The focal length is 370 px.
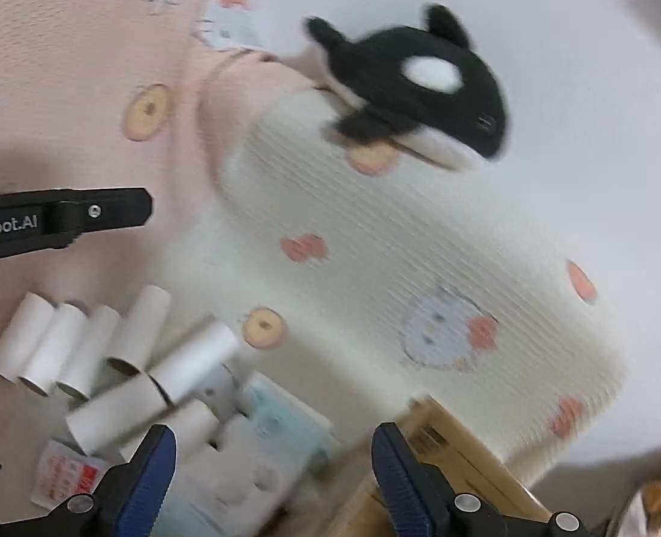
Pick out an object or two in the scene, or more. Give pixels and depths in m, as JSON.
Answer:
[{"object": "box", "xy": [445, 455], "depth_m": 0.234}, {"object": "paper tubes", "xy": [101, 346], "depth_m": 0.343}]

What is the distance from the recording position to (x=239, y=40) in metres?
0.395

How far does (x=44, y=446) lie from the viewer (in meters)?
0.265

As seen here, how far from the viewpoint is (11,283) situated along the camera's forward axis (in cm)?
28.6

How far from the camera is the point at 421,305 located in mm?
412

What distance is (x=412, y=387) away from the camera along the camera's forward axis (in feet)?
1.501

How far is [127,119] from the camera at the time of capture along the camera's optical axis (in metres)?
0.355

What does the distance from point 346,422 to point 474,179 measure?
33.4 cm

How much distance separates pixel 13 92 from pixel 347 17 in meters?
0.369

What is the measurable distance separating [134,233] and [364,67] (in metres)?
0.327

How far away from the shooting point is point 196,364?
1.247 feet

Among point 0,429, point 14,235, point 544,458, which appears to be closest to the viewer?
point 14,235

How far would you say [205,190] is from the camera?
44.7 cm

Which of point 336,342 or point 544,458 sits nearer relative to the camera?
point 544,458

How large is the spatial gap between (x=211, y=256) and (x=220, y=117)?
196mm

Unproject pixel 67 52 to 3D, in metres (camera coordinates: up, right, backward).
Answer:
(0.239, -0.248, -0.258)

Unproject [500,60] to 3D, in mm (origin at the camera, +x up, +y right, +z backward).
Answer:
(233, 191, -327)

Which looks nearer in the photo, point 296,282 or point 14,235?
point 14,235
